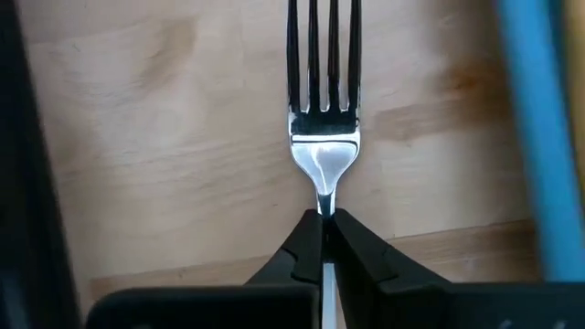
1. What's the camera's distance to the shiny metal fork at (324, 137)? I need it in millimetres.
Around 95 mm.
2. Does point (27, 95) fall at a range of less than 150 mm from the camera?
yes
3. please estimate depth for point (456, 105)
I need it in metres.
Somewhere near 0.100 m.
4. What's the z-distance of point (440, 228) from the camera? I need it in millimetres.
The camera is 103 mm from point (440, 228).
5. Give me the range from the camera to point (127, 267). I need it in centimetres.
Around 10.8 cm.
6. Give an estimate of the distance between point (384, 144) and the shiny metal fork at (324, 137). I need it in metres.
Around 0.021 m, point to point.
